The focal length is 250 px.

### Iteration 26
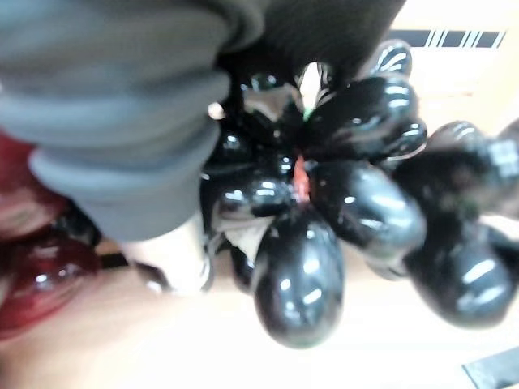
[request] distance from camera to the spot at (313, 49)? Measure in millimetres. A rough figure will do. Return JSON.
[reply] {"answer_mm": 67}

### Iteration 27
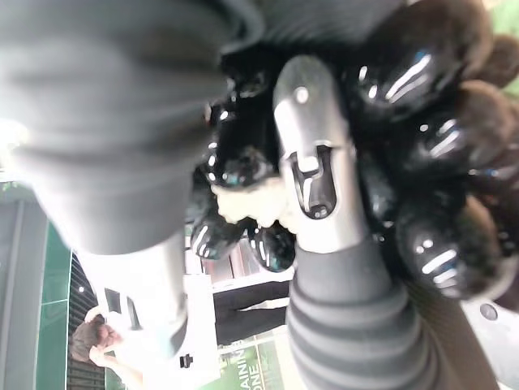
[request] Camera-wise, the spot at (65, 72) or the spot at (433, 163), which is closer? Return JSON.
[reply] {"answer": "spot at (65, 72)"}
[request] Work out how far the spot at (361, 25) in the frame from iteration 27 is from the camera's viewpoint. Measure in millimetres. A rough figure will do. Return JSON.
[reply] {"answer_mm": 68}
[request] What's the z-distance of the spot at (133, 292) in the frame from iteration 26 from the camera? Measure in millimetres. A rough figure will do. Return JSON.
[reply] {"answer_mm": 137}
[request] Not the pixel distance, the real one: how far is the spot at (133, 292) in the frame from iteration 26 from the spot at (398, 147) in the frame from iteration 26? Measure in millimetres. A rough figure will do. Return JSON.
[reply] {"answer_mm": 137}
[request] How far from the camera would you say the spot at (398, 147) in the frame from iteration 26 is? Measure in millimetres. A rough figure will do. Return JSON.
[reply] {"answer_mm": 76}
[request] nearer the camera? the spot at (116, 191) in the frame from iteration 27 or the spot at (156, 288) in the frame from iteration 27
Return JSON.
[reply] {"answer": "spot at (116, 191) in the frame from iteration 27"}
